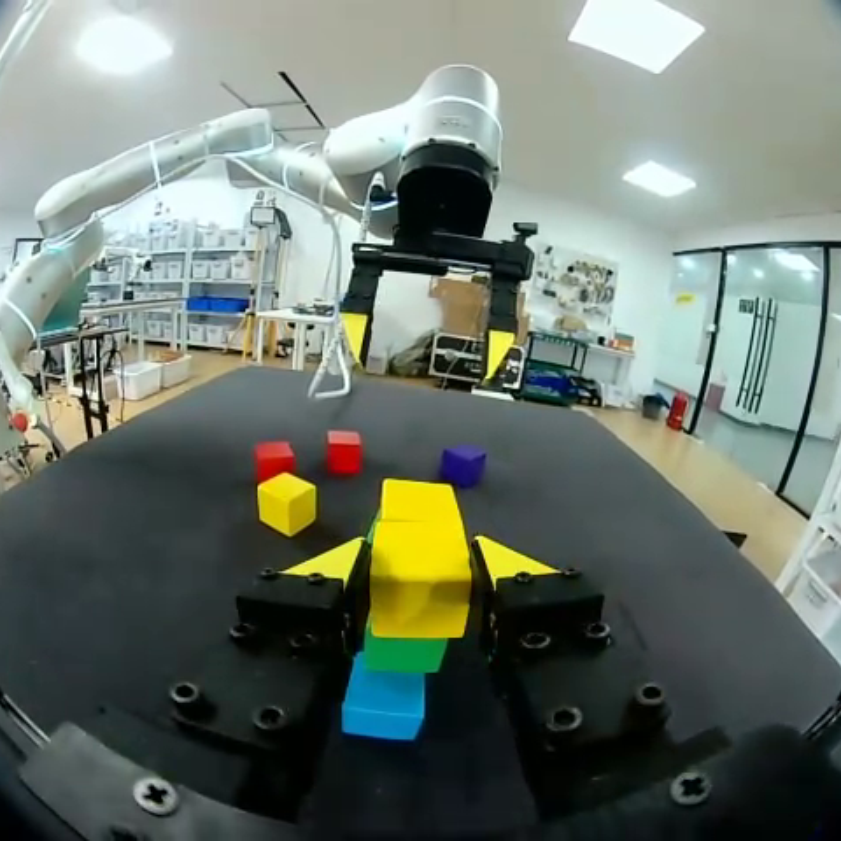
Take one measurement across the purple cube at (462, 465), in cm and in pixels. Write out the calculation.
Real size ≈ 4.0 cm
Opposite edges: (442, 460), (483, 471)
Size in the image = √((483 − 442)² + (471 − 460)²) = 42 px
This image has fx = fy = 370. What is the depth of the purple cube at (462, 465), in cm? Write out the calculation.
Depth = focal length × real size / size in the image = 370 × 4.0 / 42 = 35.2 cm
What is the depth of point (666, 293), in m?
4.128
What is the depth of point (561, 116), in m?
2.283
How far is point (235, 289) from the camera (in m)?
3.961
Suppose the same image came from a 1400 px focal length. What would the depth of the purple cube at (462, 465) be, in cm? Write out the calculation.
Depth = focal length × real size / size in the image = 1400 × 4.0 / 42 = 133.3 cm
